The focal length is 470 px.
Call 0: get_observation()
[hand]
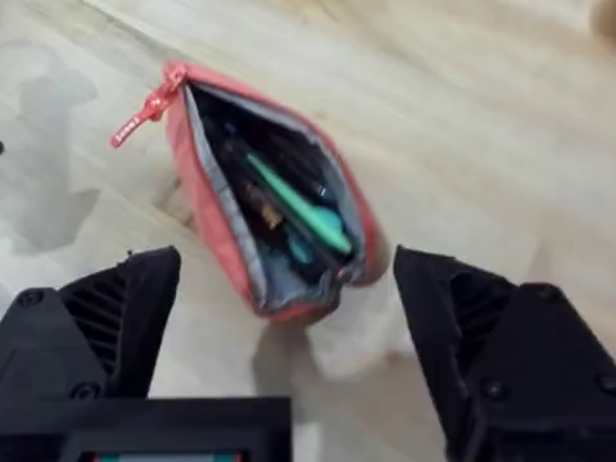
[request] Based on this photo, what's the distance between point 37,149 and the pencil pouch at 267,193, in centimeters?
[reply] distance from point 37,149 to the pencil pouch at 267,193 is roughly 25.9 centimeters
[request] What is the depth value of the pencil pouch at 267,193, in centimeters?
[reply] From the lens, the pencil pouch at 267,193 is about 34.6 centimeters away.
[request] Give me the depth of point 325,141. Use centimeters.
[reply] From the lens, point 325,141 is about 28.5 centimeters away.
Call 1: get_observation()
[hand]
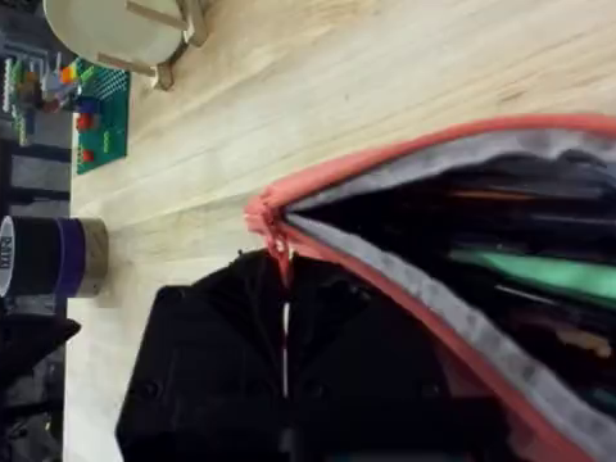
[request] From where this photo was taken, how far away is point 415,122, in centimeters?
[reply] The camera sees point 415,122 at a depth of 25.3 centimeters.
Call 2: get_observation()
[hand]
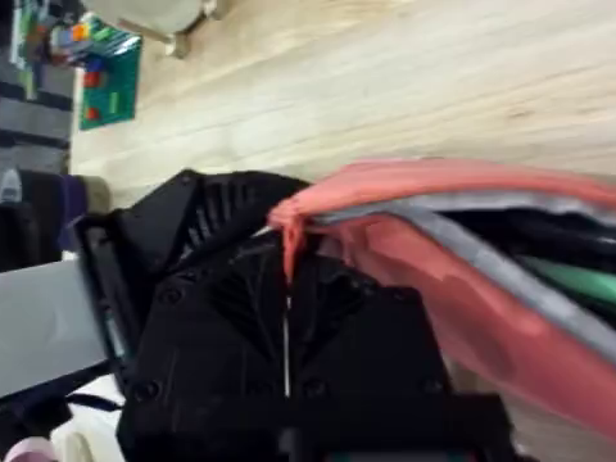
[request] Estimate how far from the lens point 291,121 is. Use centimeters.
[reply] The distance from the camera to point 291,121 comes out to 35.7 centimeters.
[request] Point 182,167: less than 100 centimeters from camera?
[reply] yes
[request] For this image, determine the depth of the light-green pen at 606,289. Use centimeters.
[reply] The light-green pen at 606,289 has a depth from the camera of 19.5 centimeters.
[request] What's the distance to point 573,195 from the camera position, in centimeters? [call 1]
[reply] The distance between the lens and point 573,195 is 16.0 centimeters.
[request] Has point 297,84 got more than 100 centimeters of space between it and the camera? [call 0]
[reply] no
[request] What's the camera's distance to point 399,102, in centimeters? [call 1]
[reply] From the lens, point 399,102 is about 26.2 centimeters away.
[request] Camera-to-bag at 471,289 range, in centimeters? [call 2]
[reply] The bag at 471,289 is at a depth of 20.6 centimeters.
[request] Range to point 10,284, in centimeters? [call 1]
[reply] The distance from the camera to point 10,284 is 49.3 centimeters.
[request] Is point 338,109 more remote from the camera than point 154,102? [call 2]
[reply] no
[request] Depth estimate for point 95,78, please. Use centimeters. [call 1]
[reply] Point 95,78 appears at a camera distance of 61.2 centimeters.
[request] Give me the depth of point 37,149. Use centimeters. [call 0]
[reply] From the lens, point 37,149 is about 44.5 centimeters away.
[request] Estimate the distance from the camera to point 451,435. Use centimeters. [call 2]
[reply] The z-distance from the camera to point 451,435 is 10.0 centimeters.
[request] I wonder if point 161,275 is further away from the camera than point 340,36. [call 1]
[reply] yes
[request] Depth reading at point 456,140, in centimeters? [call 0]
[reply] Point 456,140 is at a depth of 38.1 centimeters.
